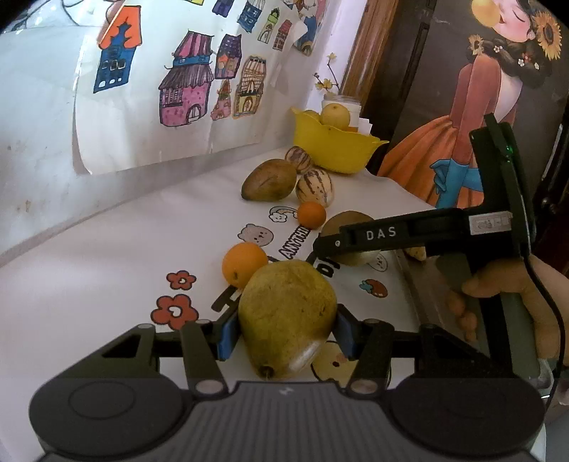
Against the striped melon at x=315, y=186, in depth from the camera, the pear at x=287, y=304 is closer.
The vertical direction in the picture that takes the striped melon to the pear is down.
